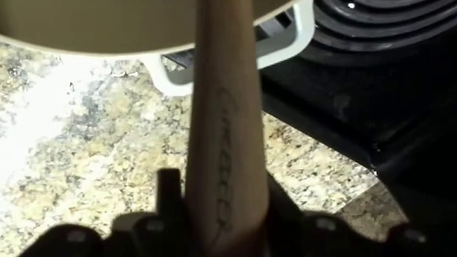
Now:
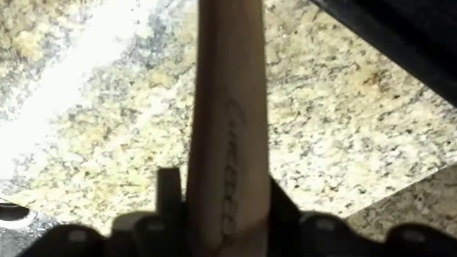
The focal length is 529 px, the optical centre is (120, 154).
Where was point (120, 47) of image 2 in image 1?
[61, 124]
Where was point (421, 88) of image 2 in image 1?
[317, 138]
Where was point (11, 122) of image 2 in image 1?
out of view
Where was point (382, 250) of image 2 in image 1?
on the gripper
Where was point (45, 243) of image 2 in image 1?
on the gripper
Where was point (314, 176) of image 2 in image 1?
hidden
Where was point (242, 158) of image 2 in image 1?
moved
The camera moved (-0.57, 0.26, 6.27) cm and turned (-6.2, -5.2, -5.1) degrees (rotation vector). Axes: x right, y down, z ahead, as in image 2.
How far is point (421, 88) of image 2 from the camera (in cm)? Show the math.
Match in image 1: (317, 138)
Lens distortion: small
With the camera's turn undone = (317, 138) rotated by (6.2, 5.2, 5.1) degrees = (379, 99)
Shift in x = 379 - 421 = -42 px
Pixels from centre = 379 - 120 = 259 px
Depth = (focal length × move right - pixels from centre × move ahead) / shift = (529 × (-0.57) - 259 × 6.27) / (-42) = (-301.53 - 1623.93) / (-42) = -1925.46 / (-42) = 45.8 cm
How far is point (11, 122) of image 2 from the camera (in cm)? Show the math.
Match in image 1: out of view, so can't triangulate
Depth by eye ≈ 49.9 cm
